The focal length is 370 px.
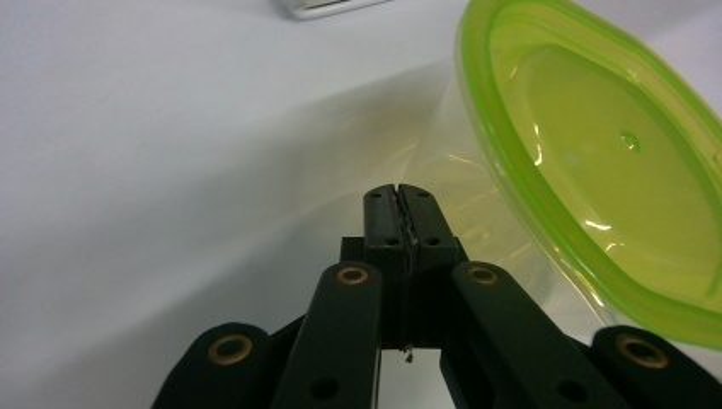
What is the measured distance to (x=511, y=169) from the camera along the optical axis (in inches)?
5.11

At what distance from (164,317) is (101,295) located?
18mm

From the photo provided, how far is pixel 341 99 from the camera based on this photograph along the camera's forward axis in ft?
0.503

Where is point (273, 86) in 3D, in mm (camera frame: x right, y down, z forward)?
(-35, -47, 146)

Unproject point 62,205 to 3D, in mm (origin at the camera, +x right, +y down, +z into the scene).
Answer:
(-88, 0, 108)

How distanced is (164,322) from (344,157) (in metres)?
0.081

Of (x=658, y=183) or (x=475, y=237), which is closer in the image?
(x=475, y=237)

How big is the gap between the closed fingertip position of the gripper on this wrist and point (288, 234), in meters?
0.035

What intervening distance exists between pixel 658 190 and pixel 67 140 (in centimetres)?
26.3

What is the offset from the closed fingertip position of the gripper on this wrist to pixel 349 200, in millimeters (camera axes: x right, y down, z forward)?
(-14, -9, 22)

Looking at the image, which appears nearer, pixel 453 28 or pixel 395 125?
pixel 395 125

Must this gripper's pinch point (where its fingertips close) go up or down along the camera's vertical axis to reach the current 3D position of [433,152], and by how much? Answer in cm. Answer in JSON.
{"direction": "up", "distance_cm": 2.9}

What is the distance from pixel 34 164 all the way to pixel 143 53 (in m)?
0.054

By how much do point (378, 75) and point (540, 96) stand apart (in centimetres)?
8.8

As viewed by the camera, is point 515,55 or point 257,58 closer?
point 257,58

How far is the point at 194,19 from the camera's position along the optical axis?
149 mm

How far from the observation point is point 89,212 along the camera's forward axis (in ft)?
0.358

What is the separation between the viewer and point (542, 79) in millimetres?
193

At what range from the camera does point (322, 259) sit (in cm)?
12.3

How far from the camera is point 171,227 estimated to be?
4.48 inches

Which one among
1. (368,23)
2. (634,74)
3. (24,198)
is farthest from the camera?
(634,74)

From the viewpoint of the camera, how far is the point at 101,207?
111 millimetres

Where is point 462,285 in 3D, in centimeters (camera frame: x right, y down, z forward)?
(1.9, 1.5, 7.0)

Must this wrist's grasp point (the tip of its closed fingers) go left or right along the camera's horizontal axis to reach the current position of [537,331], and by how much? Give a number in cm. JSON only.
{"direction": "right", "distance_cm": 1.8}

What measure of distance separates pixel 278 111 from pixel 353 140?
0.031 metres

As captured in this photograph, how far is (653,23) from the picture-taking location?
0.261m

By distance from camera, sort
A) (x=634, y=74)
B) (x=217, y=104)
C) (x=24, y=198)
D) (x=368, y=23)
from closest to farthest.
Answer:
(x=24, y=198) < (x=217, y=104) < (x=368, y=23) < (x=634, y=74)
